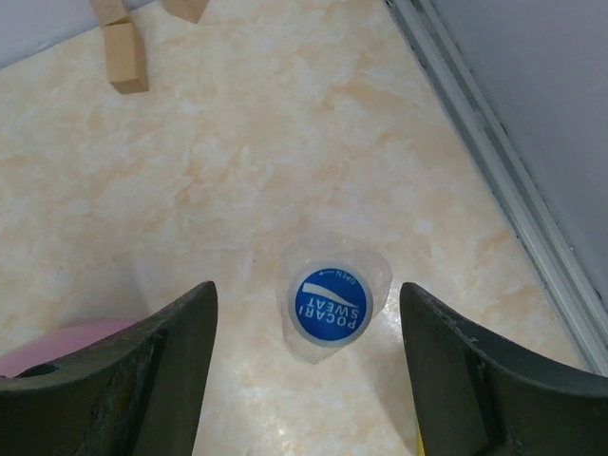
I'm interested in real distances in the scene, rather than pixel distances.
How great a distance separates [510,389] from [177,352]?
7.5 centimetres

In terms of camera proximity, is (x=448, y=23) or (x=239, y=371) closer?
(x=239, y=371)

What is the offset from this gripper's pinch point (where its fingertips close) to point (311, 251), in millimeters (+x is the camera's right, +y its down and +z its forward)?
(5, -2, 204)

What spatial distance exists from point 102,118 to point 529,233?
1.285ft

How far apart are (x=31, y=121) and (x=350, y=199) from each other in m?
0.29

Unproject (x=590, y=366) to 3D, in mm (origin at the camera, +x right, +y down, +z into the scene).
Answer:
(248, 119, 341)

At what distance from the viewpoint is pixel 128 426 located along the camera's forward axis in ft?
0.25

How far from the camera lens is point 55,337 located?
1.110 ft

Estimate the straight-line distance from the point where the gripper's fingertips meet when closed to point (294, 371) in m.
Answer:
0.22

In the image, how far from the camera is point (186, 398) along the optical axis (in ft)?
0.37

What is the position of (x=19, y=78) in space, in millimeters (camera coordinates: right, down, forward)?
(-253, -133, 372)

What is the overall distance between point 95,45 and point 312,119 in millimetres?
207

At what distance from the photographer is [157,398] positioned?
0.09 m

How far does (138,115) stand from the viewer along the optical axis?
0.37 m

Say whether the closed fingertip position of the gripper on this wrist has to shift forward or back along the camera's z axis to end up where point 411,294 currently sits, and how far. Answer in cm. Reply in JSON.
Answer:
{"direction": "back", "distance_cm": 2.0}

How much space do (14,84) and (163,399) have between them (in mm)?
393

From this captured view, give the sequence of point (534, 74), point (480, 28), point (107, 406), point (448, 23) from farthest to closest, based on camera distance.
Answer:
point (448, 23), point (480, 28), point (534, 74), point (107, 406)

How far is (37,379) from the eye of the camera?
0.07 meters

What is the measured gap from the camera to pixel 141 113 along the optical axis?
1.205ft

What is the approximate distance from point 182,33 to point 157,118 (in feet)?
0.27

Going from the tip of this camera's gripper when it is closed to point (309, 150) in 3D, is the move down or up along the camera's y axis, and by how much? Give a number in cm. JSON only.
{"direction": "up", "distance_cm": 8.9}

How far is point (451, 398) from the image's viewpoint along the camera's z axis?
0.09 meters

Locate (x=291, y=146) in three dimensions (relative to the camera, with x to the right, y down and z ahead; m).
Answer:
(-0.011, -0.071, 0.363)

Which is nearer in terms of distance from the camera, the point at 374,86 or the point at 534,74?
the point at 534,74

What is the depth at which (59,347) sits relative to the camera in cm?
32.7

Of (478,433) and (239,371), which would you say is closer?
(478,433)

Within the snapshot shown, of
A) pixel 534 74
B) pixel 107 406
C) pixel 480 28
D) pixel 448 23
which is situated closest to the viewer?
pixel 107 406
